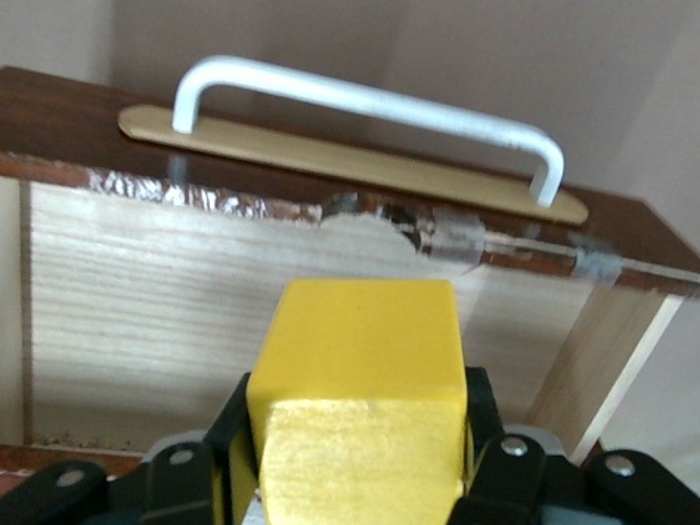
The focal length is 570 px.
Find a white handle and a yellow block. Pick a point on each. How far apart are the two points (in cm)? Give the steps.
White handle: pixel (241, 73), depth ~ 21.7 cm
Yellow block: pixel (356, 392), depth ~ 12.9 cm
Difference in the image plane ~ 10.3 cm
Depth difference = 21.7 - 12.9 = 8.8 cm
Total distance = sqrt(difference in the image plane**2 + depth difference**2) = sqrt(10.3**2 + 8.8**2) = 13.5 cm
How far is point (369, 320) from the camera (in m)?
0.154
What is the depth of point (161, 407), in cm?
33.4
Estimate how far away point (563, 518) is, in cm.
10.3
